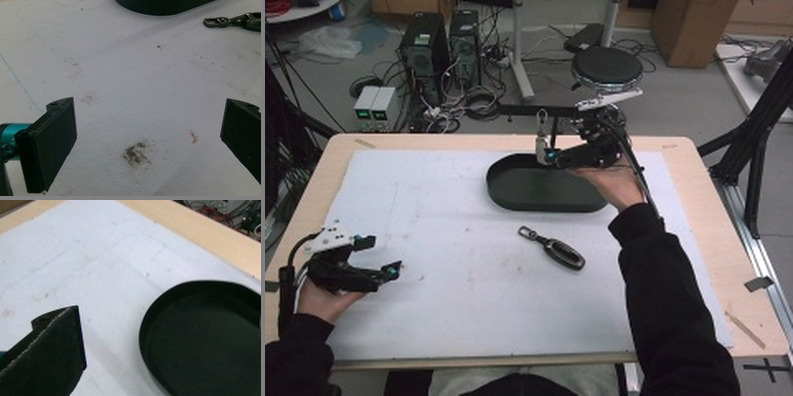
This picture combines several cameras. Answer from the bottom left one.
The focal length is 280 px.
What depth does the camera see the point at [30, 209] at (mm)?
roughly 615 mm

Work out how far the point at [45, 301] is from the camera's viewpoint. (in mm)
roughly 413 mm

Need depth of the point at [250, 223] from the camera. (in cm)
roughly 134.8 cm

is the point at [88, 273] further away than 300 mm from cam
yes

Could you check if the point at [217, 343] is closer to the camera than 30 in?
yes

